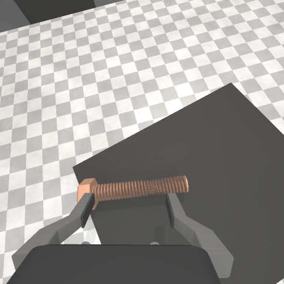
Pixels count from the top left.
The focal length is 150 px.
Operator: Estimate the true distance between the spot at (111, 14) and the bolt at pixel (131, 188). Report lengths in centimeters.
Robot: 35.9 centimetres
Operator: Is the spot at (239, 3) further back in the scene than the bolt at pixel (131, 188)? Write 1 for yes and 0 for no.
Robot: 1
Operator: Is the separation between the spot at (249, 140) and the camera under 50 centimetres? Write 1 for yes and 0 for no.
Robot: 1
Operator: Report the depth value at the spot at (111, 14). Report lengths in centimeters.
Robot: 32.6 centimetres
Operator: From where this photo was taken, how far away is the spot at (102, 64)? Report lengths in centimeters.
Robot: 27.8 centimetres
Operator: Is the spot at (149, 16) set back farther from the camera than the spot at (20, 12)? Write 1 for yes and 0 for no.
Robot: 0
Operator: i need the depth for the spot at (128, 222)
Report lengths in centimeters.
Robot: 18.4 centimetres
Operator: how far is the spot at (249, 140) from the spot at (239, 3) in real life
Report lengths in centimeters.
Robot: 29.4 centimetres
